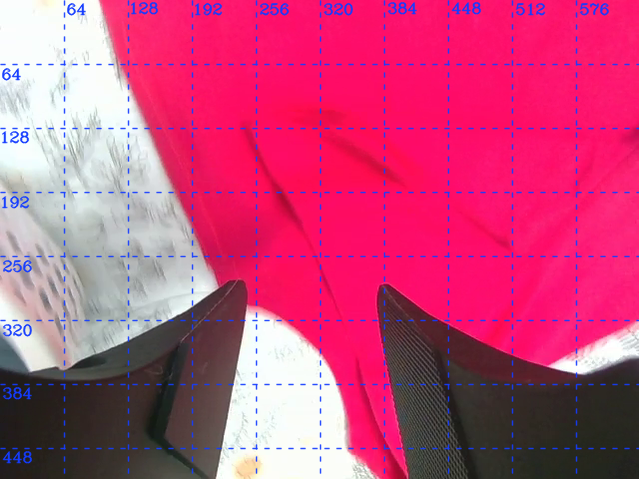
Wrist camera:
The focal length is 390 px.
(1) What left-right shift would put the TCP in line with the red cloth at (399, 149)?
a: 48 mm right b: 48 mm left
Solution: a
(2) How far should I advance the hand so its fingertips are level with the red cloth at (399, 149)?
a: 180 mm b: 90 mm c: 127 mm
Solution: b
